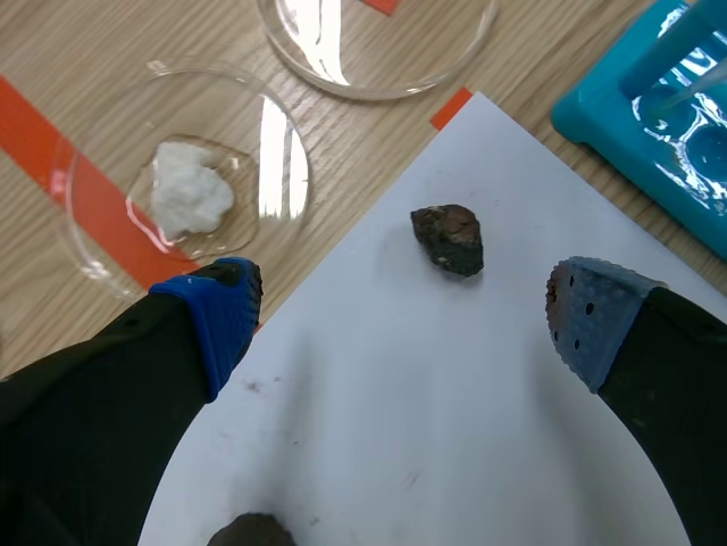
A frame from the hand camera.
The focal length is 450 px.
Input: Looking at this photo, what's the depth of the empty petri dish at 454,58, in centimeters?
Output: 16.7 centimeters
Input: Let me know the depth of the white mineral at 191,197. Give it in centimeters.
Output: 14.9 centimeters
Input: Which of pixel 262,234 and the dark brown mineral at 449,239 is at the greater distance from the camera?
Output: pixel 262,234
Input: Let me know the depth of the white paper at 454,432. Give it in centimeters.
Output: 15.3 centimeters
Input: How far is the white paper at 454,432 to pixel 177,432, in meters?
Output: 0.096 meters
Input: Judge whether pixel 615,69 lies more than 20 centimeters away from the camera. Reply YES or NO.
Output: NO
